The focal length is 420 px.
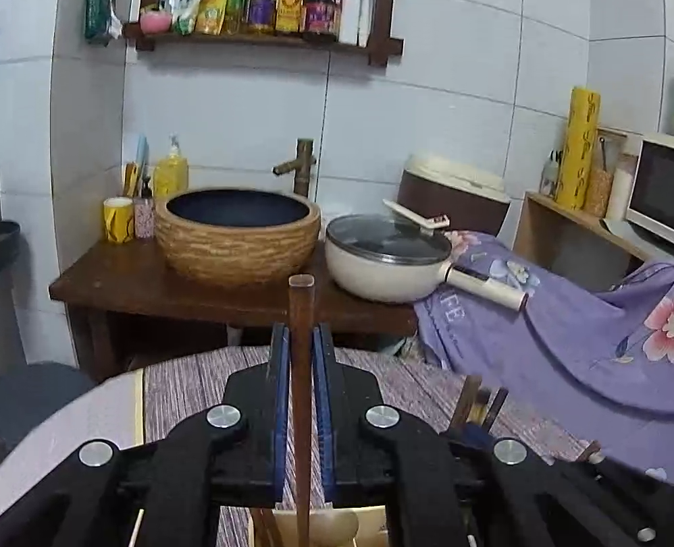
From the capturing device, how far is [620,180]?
36.76 inches

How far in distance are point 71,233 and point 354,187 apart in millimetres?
786

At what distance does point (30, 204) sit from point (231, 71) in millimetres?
643

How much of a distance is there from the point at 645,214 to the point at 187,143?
126.7cm

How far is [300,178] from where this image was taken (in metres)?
1.09

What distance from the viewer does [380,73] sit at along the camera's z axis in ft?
3.51

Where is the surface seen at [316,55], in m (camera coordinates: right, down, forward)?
(-0.048, -0.597, 1.031)

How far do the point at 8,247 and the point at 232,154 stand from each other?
26.23 inches

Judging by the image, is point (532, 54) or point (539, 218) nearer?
point (532, 54)

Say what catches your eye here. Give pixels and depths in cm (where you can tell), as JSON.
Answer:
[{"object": "floral cloth", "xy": [636, 332], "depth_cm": 70.0}, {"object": "lidded pot", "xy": [385, 257], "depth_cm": 81.4}, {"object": "basin", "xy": [238, 235], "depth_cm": 76.9}, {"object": "mirror shelf", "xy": [230, 38]}, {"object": "dark counter", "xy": [110, 288], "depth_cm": 78.4}]

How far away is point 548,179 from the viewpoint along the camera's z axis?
3.950 ft

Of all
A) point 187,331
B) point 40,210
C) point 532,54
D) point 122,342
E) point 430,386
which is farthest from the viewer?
point 532,54

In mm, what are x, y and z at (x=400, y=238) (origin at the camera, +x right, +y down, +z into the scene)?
(138, -75, 901)

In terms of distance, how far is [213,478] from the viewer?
0.07 meters

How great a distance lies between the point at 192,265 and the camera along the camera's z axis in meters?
0.81

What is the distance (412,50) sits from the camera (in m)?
1.05

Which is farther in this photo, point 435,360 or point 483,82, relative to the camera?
point 483,82

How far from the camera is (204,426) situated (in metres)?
0.08
